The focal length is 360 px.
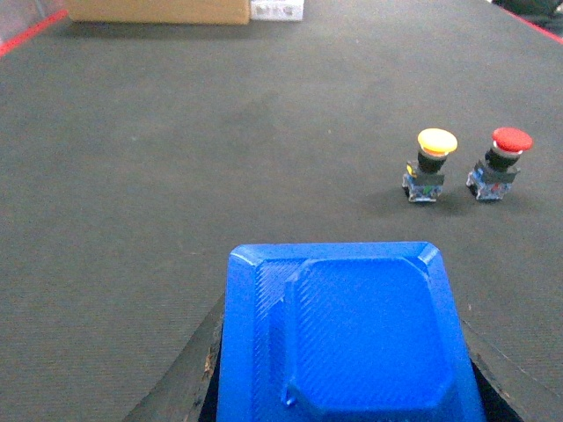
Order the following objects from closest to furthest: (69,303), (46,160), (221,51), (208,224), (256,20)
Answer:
(69,303) → (208,224) → (46,160) → (221,51) → (256,20)

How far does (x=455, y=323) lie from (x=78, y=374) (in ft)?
0.953

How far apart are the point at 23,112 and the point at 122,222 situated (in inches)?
13.63

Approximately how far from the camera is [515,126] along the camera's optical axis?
0.558m

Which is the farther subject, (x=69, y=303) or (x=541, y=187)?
(x=541, y=187)

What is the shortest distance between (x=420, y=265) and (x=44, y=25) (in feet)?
3.724

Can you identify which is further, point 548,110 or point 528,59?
point 528,59

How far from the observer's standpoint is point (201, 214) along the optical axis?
0.394m

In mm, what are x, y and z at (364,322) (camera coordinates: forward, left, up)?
(66, -14, -19)

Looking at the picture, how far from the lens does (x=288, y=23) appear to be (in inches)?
36.66

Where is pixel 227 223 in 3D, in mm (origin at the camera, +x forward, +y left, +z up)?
(385, 67, -4)

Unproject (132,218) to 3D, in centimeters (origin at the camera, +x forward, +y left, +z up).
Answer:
(38.9, 17.2, 0.2)

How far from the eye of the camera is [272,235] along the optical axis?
0.373 m

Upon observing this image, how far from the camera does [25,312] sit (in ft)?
0.991

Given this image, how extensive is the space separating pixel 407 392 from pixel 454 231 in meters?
0.356

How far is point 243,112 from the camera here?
575 mm

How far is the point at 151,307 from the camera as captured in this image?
1.013 ft

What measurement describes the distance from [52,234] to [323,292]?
0.396 m

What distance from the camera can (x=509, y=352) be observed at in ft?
0.927

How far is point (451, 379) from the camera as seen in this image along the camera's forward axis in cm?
6.4

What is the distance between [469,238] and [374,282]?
35.0 cm

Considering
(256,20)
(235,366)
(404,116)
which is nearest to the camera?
(235,366)
